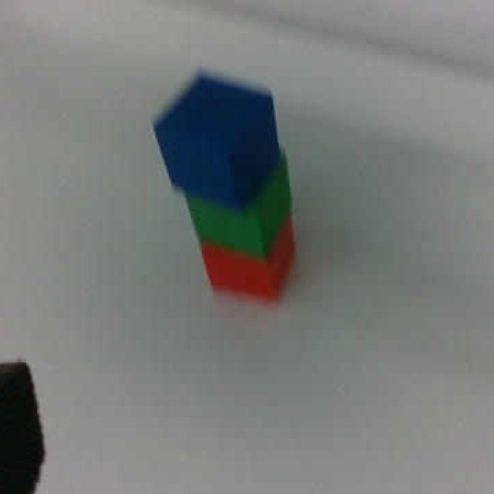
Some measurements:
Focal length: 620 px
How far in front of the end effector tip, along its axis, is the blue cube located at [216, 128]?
~0.240 meters
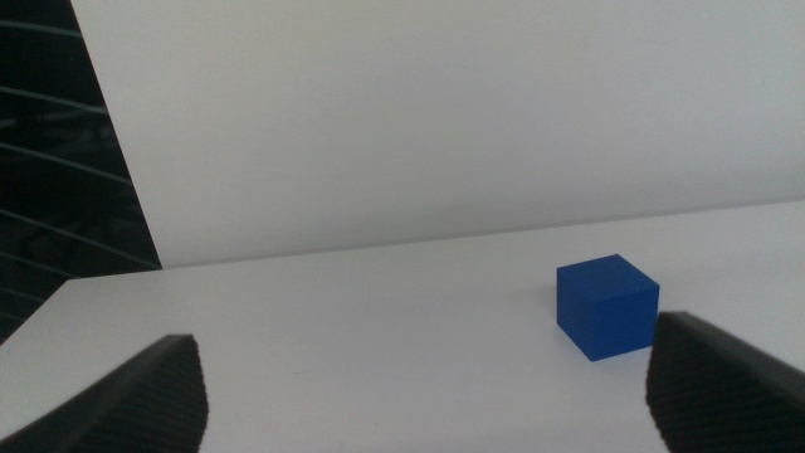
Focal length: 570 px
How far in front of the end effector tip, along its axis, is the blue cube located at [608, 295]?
~0.242 meters
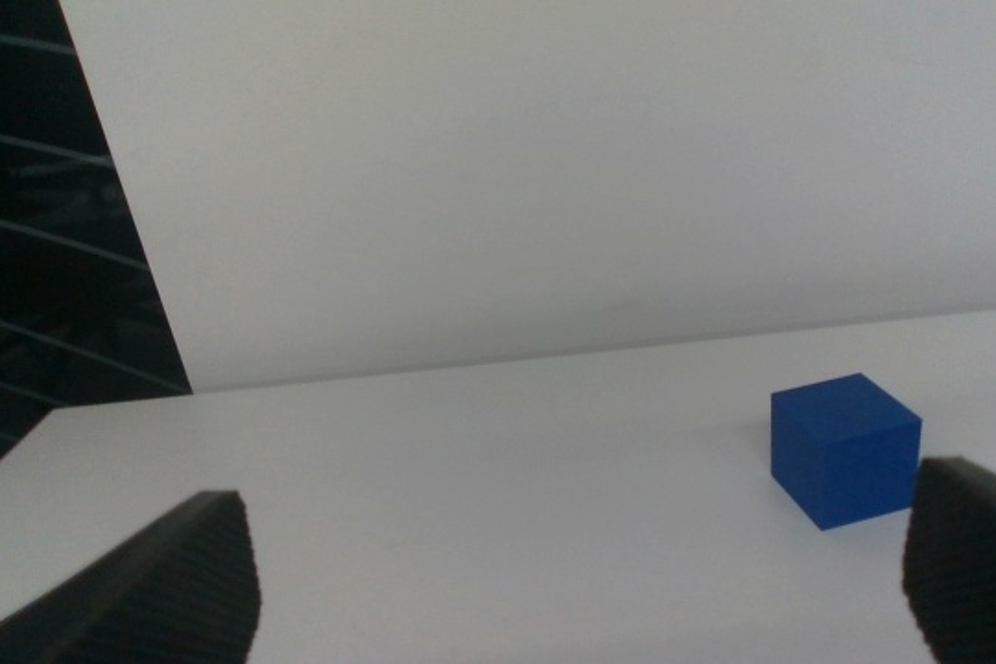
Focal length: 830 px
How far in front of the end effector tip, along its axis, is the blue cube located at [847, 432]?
~0.242 meters
